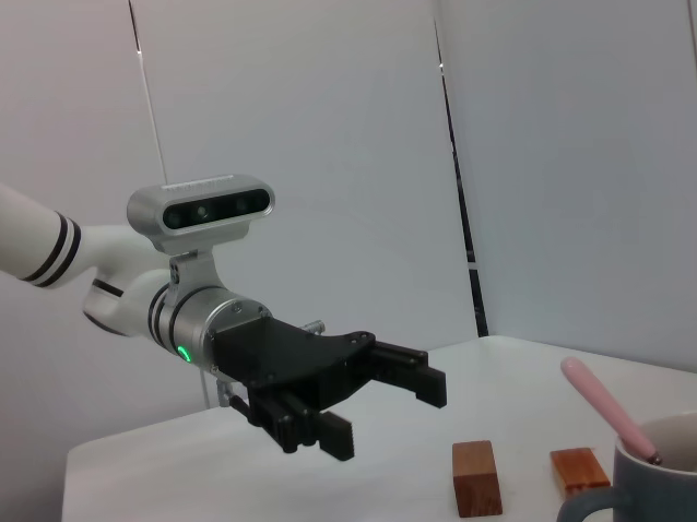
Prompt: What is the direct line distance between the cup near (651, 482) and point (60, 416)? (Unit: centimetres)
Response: 70.5 cm

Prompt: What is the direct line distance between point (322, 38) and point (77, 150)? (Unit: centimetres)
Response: 34.2 cm

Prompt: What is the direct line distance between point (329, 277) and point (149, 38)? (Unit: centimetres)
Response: 37.4 cm

